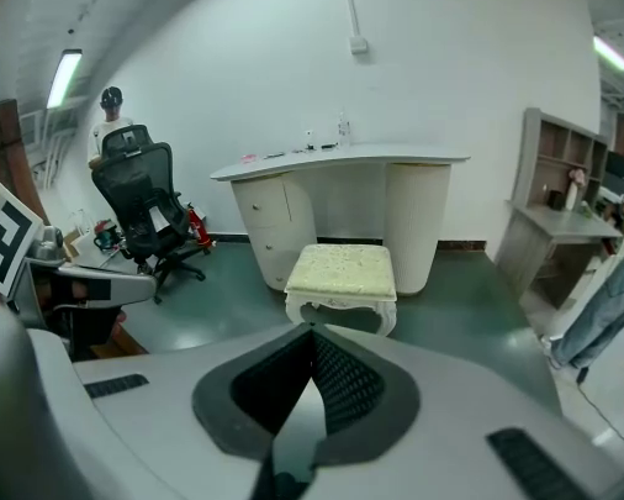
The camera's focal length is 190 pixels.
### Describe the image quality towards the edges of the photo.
Strongly distorted by a wide-angle lens, and a bit soft.

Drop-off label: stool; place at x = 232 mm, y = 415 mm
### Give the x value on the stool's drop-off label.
232 mm

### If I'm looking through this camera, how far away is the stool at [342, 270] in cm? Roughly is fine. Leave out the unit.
60

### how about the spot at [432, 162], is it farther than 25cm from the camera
yes

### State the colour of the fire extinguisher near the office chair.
The fire extinguisher is red.

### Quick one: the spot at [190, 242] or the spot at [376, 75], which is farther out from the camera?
spot at [190, 242]

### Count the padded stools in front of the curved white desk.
There is one padded stool.

